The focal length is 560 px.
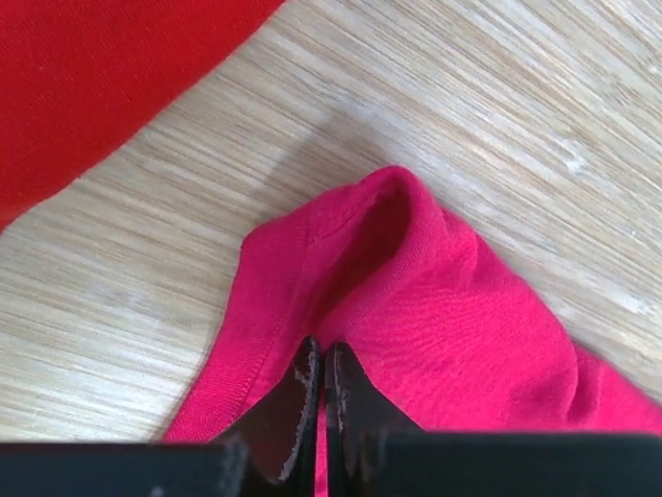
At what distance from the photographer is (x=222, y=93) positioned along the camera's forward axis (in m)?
0.132

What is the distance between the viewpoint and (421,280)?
15.2cm

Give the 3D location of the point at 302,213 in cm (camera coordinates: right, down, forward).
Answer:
(-0.7, -0.9, 14.3)

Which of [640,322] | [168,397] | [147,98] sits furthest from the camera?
[640,322]

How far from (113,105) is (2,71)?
0.74 inches

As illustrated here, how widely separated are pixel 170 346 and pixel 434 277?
0.248 ft

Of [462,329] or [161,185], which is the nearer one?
[161,185]

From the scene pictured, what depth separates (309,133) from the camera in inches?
5.52

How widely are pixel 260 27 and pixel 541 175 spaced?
0.289ft

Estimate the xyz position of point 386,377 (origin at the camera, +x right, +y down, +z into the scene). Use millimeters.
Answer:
(17, 39, 166)

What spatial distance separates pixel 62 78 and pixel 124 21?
0.047 ft

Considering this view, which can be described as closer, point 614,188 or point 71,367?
point 71,367

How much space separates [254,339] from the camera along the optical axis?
0.152 metres

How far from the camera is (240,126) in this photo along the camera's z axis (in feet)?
0.445

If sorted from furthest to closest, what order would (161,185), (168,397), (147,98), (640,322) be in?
(640,322), (168,397), (161,185), (147,98)

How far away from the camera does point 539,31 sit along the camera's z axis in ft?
0.476

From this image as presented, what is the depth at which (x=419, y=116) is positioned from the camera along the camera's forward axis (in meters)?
0.146

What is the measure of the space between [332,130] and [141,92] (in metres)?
0.050

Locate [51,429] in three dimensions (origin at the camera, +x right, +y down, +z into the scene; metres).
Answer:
(-0.079, 0.051, 0.153)

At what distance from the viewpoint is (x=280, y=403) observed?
0.319 ft

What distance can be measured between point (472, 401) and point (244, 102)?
0.117 m

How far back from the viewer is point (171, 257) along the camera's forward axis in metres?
0.143

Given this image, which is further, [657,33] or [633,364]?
[633,364]
